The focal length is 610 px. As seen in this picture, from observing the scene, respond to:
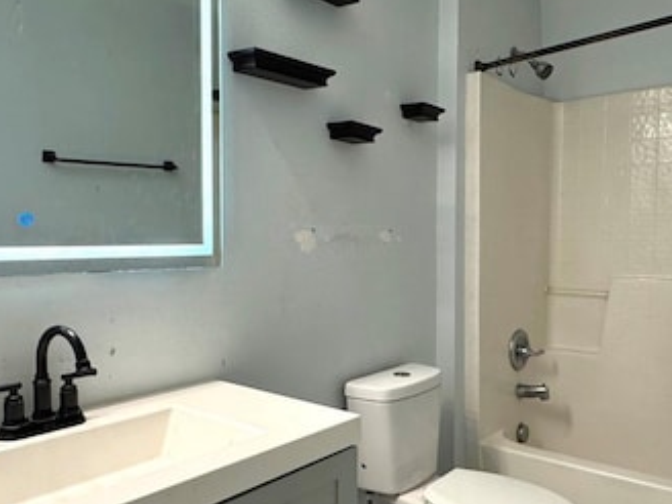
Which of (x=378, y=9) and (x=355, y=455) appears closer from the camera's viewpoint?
(x=355, y=455)

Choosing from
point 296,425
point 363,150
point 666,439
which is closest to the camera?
point 296,425

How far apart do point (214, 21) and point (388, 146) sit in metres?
0.74

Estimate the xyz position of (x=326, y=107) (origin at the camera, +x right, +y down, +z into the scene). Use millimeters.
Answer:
(-24, -428, 1835)

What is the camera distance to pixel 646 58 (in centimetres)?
268

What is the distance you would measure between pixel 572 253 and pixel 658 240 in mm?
378

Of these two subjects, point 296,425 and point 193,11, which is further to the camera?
point 193,11

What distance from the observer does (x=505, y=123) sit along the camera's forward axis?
8.15 ft

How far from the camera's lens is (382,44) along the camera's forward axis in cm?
203

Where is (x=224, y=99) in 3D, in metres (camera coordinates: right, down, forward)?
(-0.28, -0.38, 1.56)

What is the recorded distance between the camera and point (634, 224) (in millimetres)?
2638

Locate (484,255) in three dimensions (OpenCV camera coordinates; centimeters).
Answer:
(58, 1, 232)

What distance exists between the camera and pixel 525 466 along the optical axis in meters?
2.20

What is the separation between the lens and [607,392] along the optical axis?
263 cm

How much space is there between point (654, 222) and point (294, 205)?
1.73 meters

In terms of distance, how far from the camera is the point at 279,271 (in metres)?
1.70

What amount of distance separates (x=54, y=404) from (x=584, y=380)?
7.35ft

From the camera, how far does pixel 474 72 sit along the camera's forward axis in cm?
234

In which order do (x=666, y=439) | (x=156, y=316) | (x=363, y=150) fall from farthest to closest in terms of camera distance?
1. (x=666, y=439)
2. (x=363, y=150)
3. (x=156, y=316)

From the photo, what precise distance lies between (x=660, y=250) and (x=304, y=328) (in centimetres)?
171

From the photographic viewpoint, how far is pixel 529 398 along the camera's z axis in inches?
103

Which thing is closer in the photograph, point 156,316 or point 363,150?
point 156,316

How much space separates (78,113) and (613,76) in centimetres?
238
